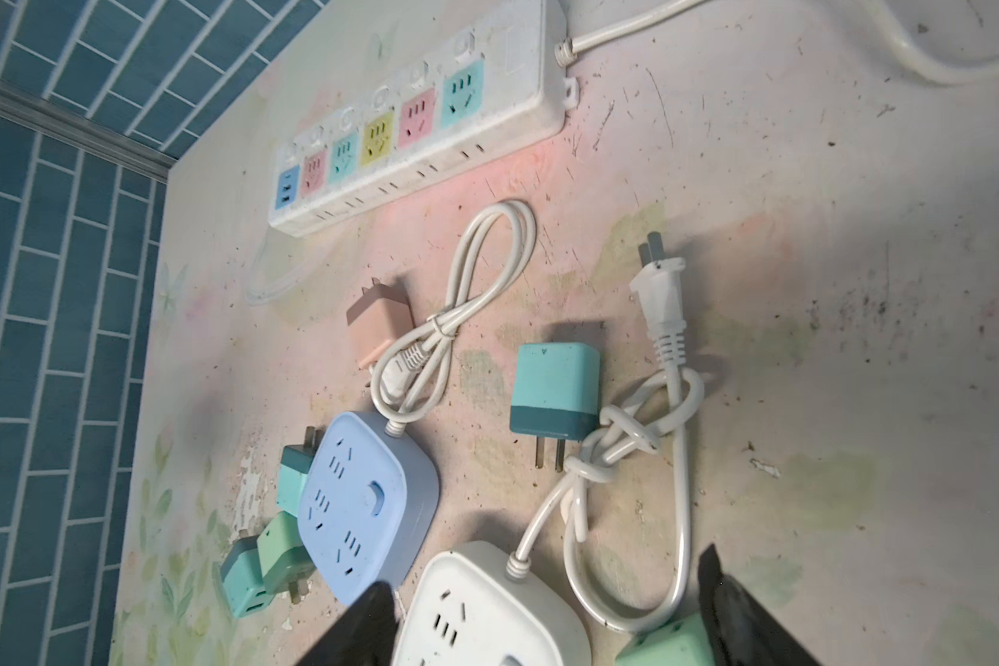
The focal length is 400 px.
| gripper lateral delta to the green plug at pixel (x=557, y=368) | 0.7 cm to the right |
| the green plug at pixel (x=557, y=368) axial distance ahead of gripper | 12.1 cm |
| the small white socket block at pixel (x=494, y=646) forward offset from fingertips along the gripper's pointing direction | 5.6 cm |
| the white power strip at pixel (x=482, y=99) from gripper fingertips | 26.3 cm |
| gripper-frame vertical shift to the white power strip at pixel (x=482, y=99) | 11.4 cm up |
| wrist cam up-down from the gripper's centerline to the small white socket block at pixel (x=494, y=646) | 11.5 cm down |
